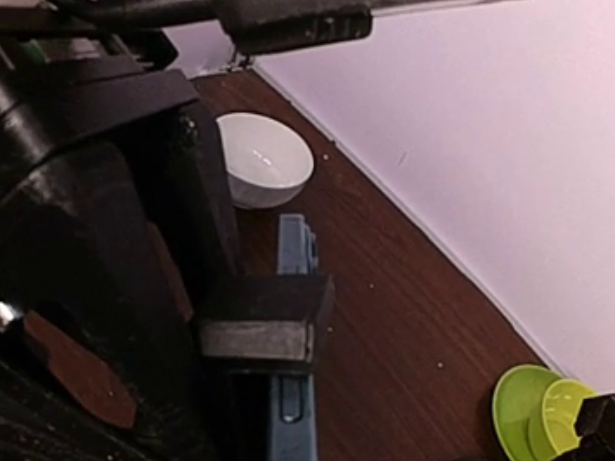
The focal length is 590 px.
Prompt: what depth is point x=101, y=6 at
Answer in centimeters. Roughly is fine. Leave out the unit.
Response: 9

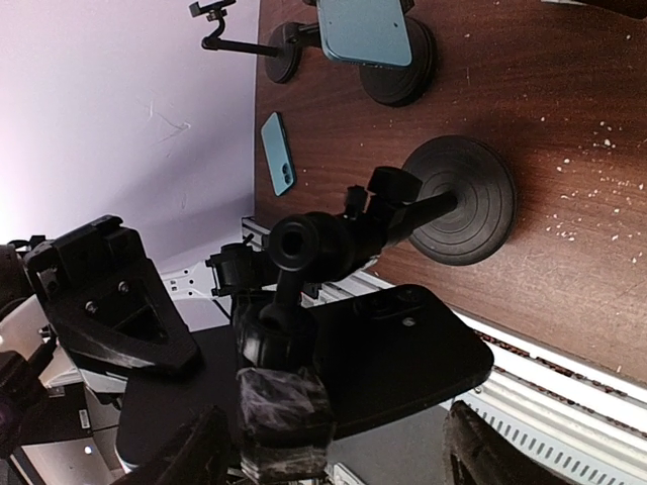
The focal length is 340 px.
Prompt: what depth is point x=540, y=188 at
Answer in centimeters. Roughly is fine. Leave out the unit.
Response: 26

